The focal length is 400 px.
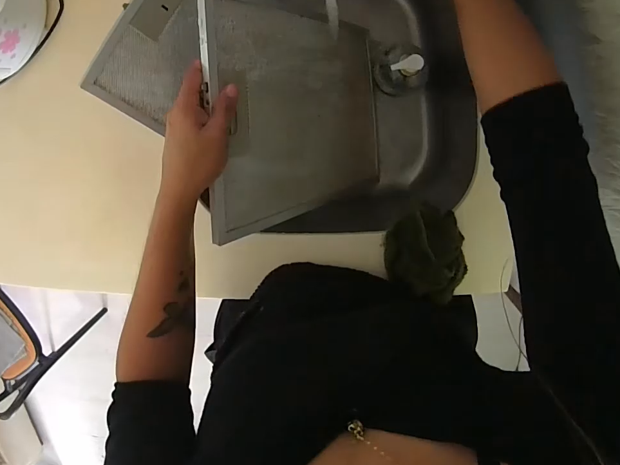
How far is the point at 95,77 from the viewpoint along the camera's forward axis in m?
0.342

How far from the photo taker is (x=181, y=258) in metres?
0.345

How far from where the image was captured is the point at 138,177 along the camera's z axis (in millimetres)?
498

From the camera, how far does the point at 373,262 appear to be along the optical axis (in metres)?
0.502

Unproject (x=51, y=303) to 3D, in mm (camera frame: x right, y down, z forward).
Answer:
(-1122, 330, 1459)

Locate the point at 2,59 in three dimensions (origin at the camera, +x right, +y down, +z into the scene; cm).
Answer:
(-37.7, -22.9, 35.6)

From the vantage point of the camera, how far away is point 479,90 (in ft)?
1.003

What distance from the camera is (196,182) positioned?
32.9 centimetres

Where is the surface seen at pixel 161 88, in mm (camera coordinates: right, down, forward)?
(-164, -167, 410)

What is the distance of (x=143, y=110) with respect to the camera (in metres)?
0.405

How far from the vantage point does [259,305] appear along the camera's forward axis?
0.487m

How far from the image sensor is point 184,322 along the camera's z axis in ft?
1.226
